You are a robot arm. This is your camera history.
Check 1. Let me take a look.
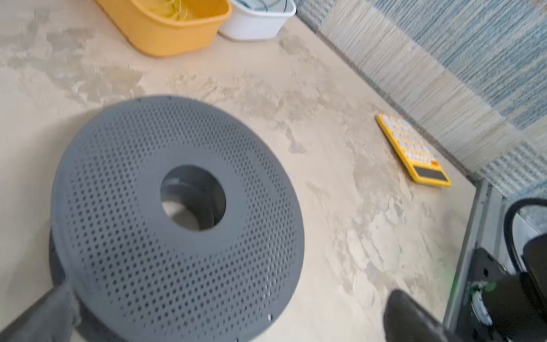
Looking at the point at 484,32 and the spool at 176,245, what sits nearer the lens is the spool at 176,245.
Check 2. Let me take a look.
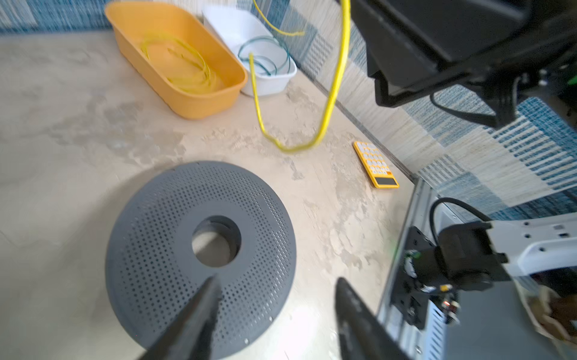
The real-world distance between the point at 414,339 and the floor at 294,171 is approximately 341 mm.
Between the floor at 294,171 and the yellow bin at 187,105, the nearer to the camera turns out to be the yellow bin.
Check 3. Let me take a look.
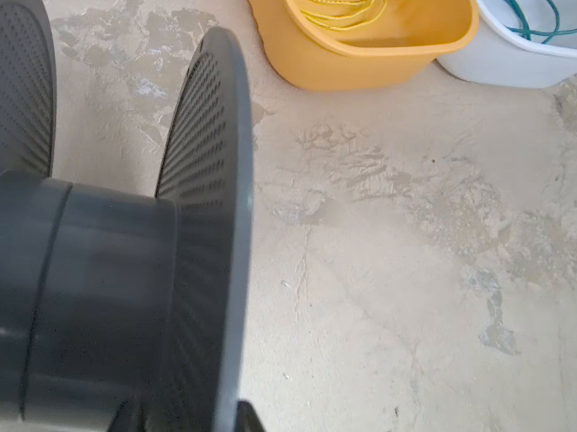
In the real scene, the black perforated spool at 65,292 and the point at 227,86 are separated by 65 mm, point to point.
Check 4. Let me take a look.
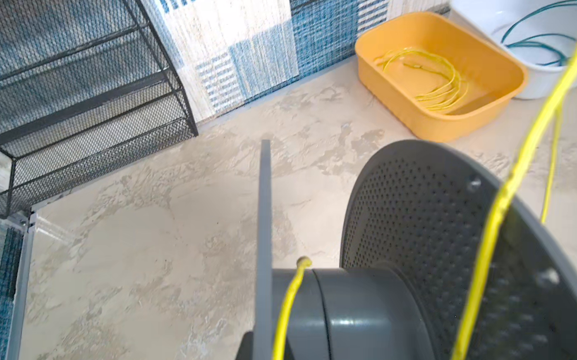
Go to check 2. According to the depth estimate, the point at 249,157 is 392 mm from the camera.
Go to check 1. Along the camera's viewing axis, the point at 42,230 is 237 mm out.
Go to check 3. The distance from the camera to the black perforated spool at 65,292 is 102 mm.
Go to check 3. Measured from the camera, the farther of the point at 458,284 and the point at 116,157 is the point at 458,284.
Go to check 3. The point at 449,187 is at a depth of 385 mm.
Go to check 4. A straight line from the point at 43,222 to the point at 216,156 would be 345 mm long.
